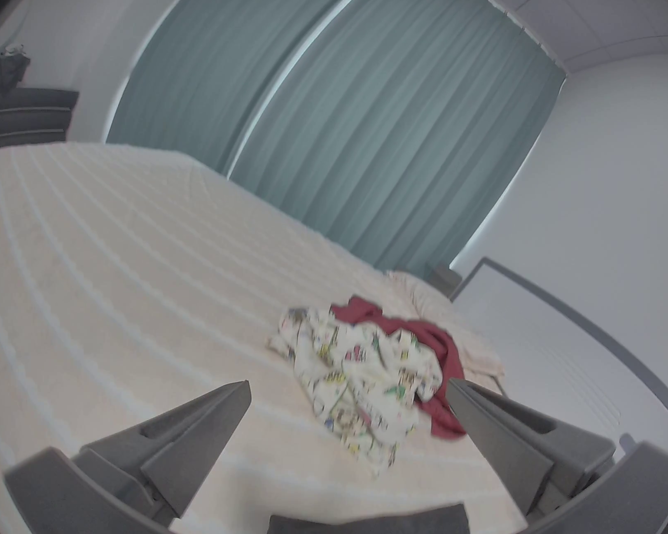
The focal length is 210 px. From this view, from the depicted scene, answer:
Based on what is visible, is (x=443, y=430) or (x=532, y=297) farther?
(x=532, y=297)

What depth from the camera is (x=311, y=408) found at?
0.27m

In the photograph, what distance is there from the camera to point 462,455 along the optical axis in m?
0.30

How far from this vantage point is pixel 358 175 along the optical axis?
4.499 ft

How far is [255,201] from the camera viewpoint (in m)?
1.05

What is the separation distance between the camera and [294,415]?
251mm

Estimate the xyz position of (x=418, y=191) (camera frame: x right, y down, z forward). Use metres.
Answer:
(0.576, -0.529, 1.376)

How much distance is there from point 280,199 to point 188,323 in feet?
4.31

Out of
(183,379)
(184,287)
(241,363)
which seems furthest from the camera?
(184,287)

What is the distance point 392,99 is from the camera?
1180 mm

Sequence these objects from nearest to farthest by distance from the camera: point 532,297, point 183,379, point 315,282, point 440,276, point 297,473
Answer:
point 297,473 → point 183,379 → point 315,282 → point 532,297 → point 440,276

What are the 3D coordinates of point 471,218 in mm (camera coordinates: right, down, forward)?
(1045, -382, 1430)

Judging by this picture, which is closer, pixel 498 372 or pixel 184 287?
pixel 184 287

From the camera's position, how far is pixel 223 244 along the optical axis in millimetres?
532

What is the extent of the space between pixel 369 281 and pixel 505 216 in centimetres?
112.6

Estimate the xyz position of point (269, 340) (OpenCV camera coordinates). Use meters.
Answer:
(-0.109, 0.120, 0.336)

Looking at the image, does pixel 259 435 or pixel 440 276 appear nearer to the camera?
pixel 259 435

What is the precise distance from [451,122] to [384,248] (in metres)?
1.03

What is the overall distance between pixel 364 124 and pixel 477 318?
1369 millimetres

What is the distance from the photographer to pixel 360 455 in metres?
0.23

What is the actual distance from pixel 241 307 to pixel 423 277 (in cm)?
154.1

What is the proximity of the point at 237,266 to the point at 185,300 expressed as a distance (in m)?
0.18

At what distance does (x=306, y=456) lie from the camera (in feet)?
0.67
